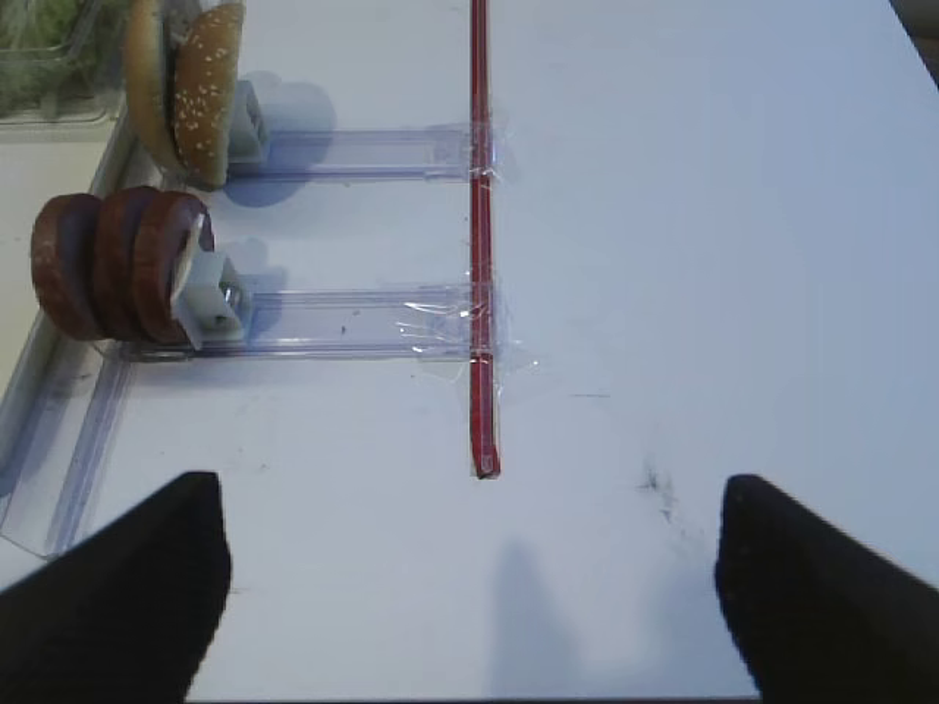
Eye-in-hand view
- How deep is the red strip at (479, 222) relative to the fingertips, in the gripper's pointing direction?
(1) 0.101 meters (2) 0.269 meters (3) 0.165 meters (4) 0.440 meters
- 2
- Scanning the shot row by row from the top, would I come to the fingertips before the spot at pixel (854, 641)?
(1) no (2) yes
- 2
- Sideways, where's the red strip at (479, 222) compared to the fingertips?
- Right 0.005 meters.
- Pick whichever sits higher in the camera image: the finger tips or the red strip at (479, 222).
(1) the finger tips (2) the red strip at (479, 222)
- 2
